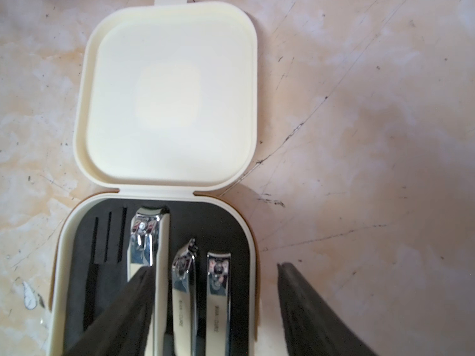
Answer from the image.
[request] in this photo, which way does the open cream case at (63, 256) have to slide to end up at the large clipper at (142, 239): right or left?
[reply] Right
[request] Which direction on screen, down or up, brings the lid to the open cream case at (63, 256)?
[reply] Down
[request] In this image, would the black tray at (219, 219) be right or left of the open cream case at (63, 256)?
[reply] Right
[request] Which way in the image, up or down, should the robot move the lid to put it at the large clipper at (142, 239)?
[reply] Down
